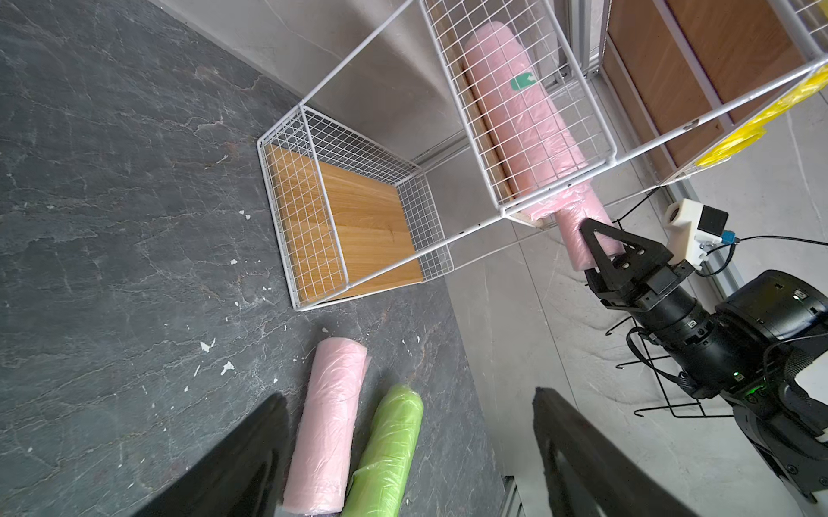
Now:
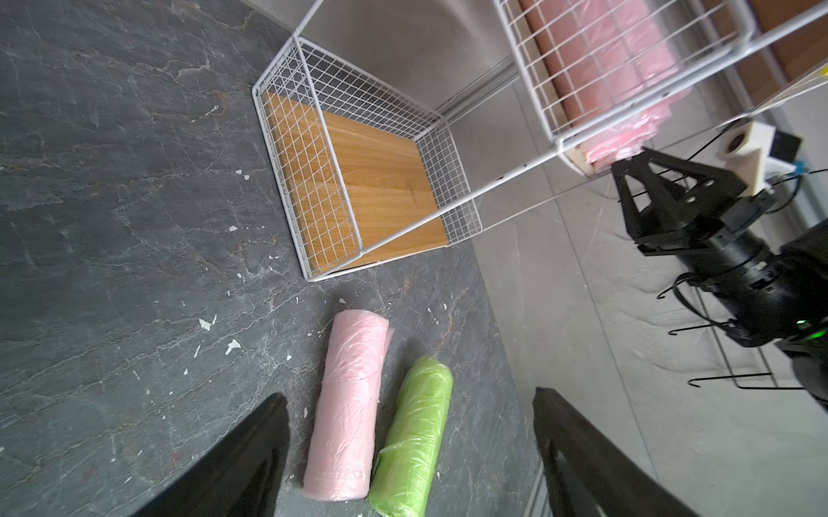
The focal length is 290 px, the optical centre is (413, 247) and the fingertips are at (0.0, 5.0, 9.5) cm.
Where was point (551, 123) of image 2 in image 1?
[497, 196]
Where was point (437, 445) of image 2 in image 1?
[407, 469]
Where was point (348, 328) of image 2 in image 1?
[330, 354]
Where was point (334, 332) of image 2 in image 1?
[317, 358]
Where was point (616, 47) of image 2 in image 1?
[539, 148]
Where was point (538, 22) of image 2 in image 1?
[489, 124]
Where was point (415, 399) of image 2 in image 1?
[388, 423]
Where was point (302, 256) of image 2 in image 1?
[292, 288]
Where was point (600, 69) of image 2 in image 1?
[529, 162]
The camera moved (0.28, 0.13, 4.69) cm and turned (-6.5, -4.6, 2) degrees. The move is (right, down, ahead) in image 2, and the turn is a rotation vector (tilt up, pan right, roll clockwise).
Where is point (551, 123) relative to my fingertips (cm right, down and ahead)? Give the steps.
Same point in image 1: (497, 196)
Lens distortion: small, but non-square pixels can throw off triangulation
Depth: about 15.9 cm
Right of the camera: about 7.6 cm
Down from the camera: about -6.4 cm
From the fingertips = (right, down, depth) - fingertips = (7.6, -6.4, 15.9) - (0.0, 5.0, 9.5) = (7.6, -11.4, 6.4) cm
Would closing now pinch that exact spot? no
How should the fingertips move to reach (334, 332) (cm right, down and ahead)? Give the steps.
Same point in image 1: (317, 358)
Lens distortion: small
Without the rotation = (317, 358) rotated by (6.5, 4.6, -2) degrees = (348, 322)
Parallax in x = 348 - 334 = 14 px
Pixels from centre = 348 - 413 = -65 px
Depth = (focal length * move right - pixels from centre * move ahead) / parallax = (290 * 0.28 - (-65) * 4.69) / 14 = (81.2 - (-304.85)) / 14 = 386.05 / 14 = 27.6 cm
Right of the camera: about -7.6 cm
Down from the camera: about 7.6 cm
From the fingertips = (right, down, depth) - fingertips = (-7.6, 7.6, 27.6) - (0.0, 5.0, 9.5) = (-7.6, 2.6, 18.1) cm
Would closing now pinch that exact spot? no
